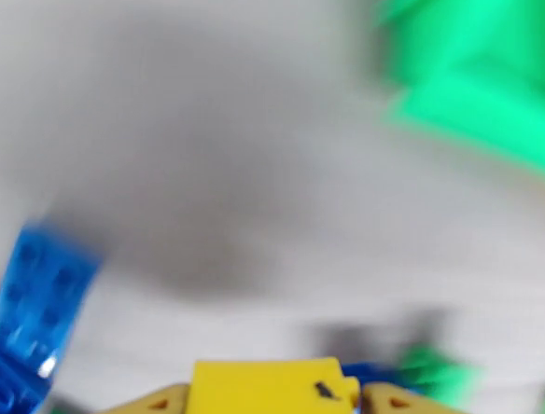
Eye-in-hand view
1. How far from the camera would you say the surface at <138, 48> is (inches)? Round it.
6in
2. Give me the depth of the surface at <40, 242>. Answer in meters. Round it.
0.12m
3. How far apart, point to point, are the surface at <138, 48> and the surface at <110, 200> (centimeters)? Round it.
6cm
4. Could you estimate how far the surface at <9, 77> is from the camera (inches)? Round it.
5in
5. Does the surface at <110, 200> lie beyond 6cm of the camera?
Yes
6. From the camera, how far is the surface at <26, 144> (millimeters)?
131mm
